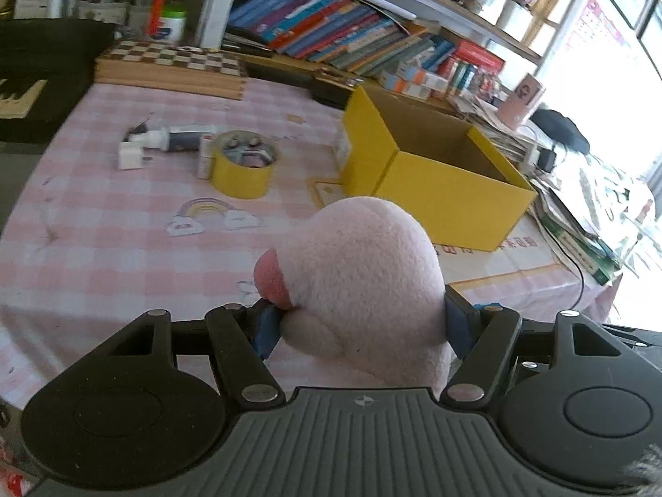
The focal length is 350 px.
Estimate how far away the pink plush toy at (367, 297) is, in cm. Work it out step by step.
Real size ~ 6.0 cm
Endpoints: (278, 306), (444, 291)
Size in the image = sqrt((444 - 278)**2 + (306 - 291)**2) = 167 px
Depth = focal length * real size / size in the image = 350 * 6.0 / 167 = 12.6 cm
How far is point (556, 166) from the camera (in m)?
0.945
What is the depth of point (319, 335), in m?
0.115
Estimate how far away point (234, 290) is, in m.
0.288
